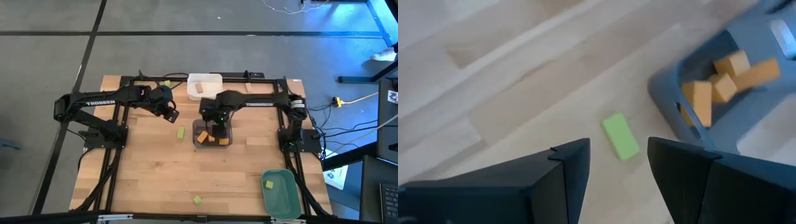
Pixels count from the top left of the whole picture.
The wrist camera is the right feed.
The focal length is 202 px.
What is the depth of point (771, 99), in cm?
28.6
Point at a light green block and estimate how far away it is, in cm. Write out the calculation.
Location: (621, 136)
Endpoints: (610, 116), (631, 157)
Apparent size = √((631 - 610)² + (157 - 116)²) = 46 px
Real size ≈ 6.2 cm
Depth = focal length · real size / apparent size = 202 · 6.2 / 46 = 27.2 cm
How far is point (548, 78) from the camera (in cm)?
25.8
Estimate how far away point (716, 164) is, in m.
0.059
